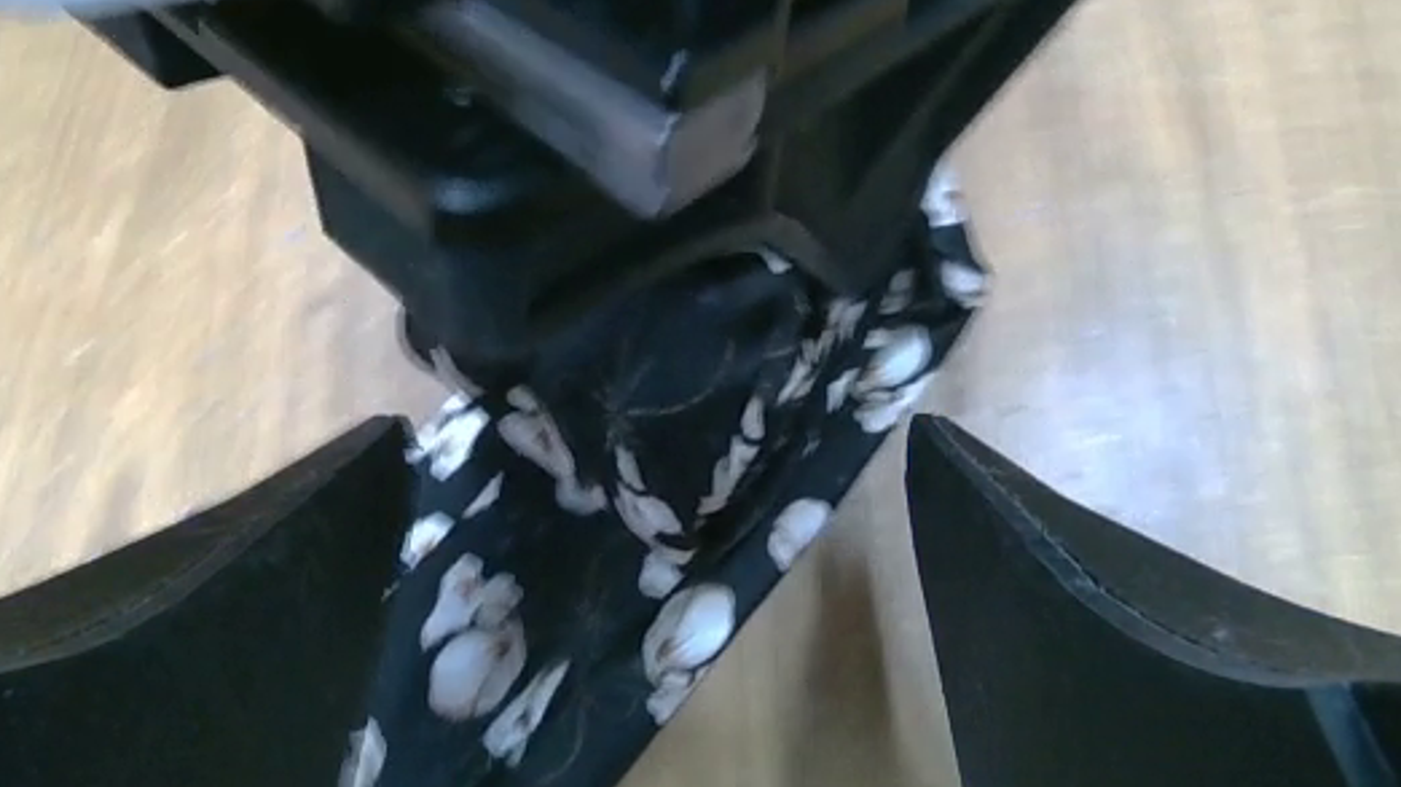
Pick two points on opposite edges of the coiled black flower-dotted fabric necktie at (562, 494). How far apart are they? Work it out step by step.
Physical span ~ 6.4 cm
Edge pixels: (449, 404), (734, 632)
Span in pixels = sqrt((734 - 449)**2 + (632 - 404)**2) = 365 px
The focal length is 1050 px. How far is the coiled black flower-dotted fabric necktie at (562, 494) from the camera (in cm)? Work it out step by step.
Depth = focal length * physical span / span in pixels = 1050 * 6.4 / 365 = 18.4 cm
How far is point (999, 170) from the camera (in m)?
0.203
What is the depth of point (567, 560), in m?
0.168
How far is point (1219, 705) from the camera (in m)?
0.060
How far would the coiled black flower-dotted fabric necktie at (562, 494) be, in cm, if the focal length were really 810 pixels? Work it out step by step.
Depth = focal length * physical span / span in pixels = 810 * 6.4 / 365 = 14.2 cm
